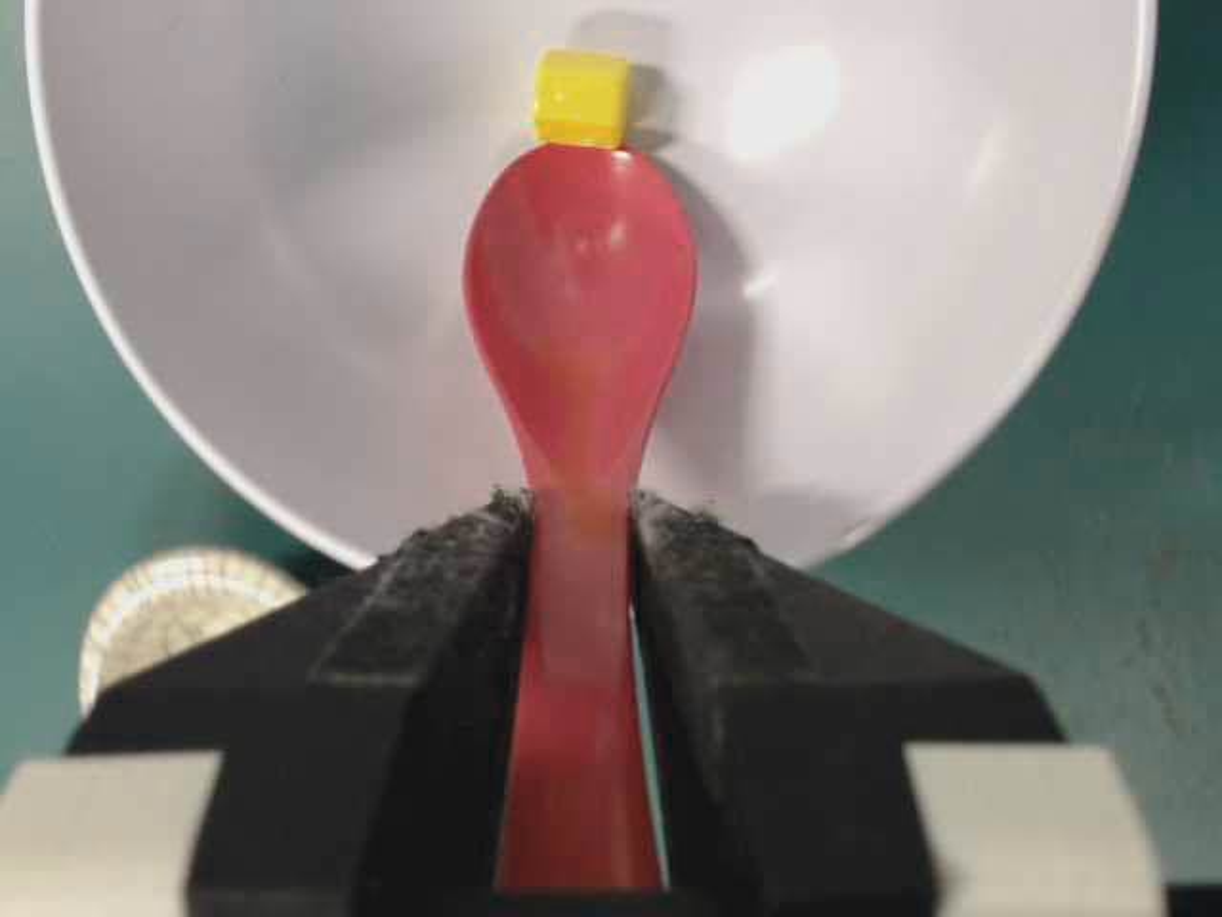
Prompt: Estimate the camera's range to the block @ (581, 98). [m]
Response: about 0.205 meters

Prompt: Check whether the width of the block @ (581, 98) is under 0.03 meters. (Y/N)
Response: Y

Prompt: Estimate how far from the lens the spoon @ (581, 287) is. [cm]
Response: about 18.8 centimeters

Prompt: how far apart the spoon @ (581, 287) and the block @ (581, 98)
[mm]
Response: about 37 millimeters

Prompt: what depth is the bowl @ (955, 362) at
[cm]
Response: about 17.8 centimeters

